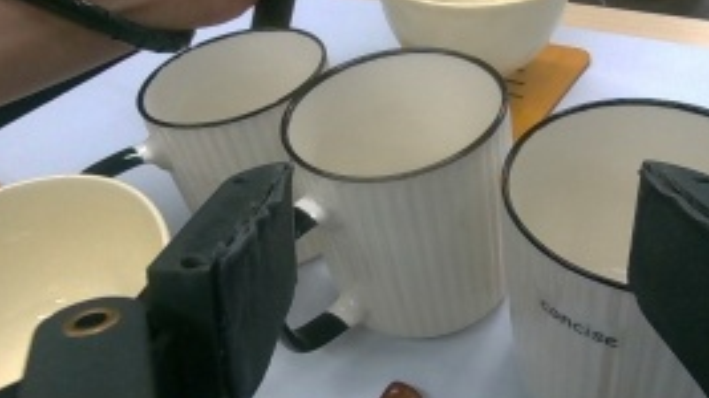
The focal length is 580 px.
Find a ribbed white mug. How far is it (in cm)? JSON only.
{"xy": [396, 123], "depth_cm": 26.5}
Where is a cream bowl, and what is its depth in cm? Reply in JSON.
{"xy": [479, 6], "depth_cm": 31.0}
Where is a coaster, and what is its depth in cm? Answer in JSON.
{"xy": [537, 86], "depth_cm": 38.6}
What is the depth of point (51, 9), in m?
0.244
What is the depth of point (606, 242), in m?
0.241
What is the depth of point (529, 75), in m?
0.397
